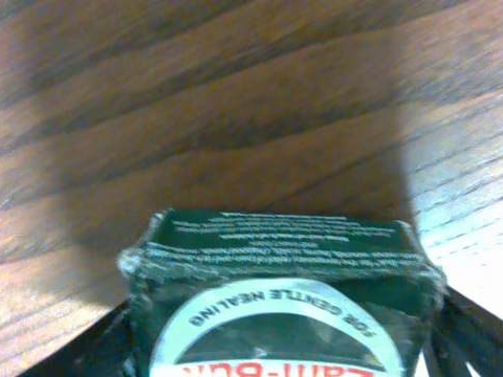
Question: How far do the arm's fingertips sit from the green packet? Round it. Spell it out.
Answer: Three centimetres.

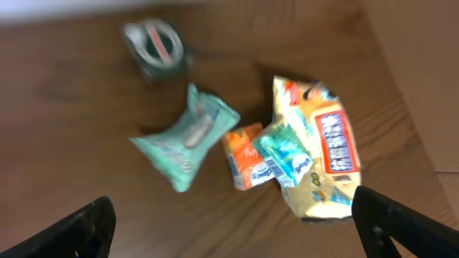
Question: How far do the arm's fingertips sit from the teal packet @ 176,147? Round it. Spell it out.
Answer: Eighteen centimetres.

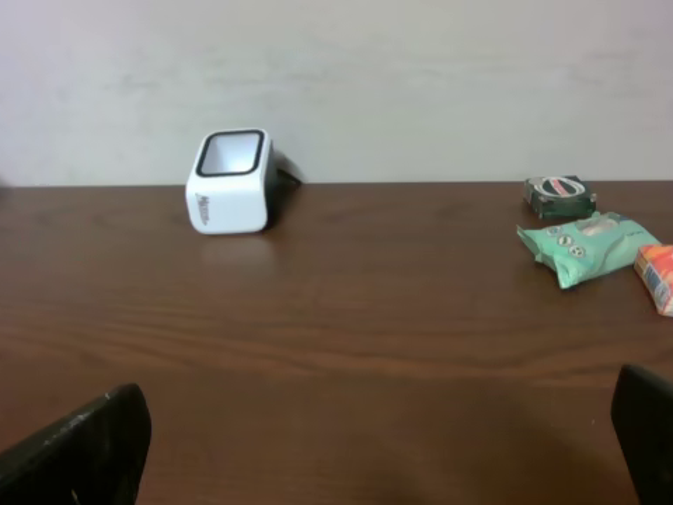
Question: How far do the arm's fingertips sit from the green packet @ 585,247? Round it. Spell it out.
Answer: Thirty-five centimetres.

